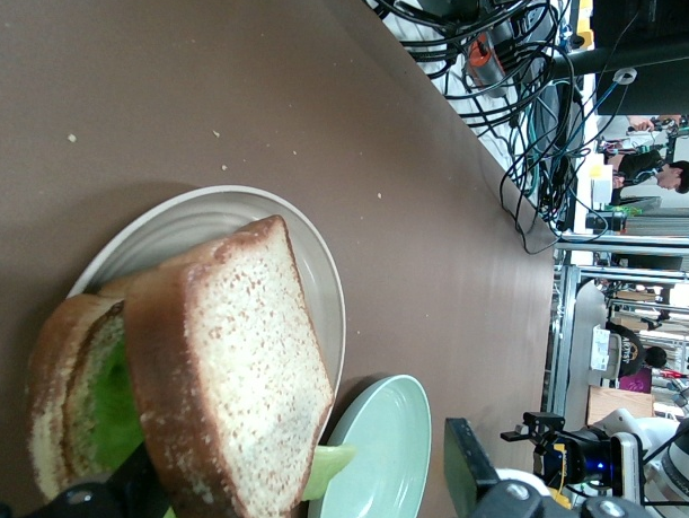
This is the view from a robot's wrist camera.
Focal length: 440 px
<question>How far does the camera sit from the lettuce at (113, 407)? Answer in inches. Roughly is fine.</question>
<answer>6 in</answer>
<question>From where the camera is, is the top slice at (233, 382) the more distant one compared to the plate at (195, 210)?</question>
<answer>No</answer>
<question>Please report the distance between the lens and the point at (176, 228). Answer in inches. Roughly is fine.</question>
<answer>8 in</answer>
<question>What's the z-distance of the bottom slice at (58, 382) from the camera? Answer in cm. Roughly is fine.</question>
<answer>15 cm</answer>
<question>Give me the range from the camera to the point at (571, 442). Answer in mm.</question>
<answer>565 mm</answer>
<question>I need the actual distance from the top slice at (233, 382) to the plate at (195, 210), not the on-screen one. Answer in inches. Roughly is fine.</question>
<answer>4 in</answer>
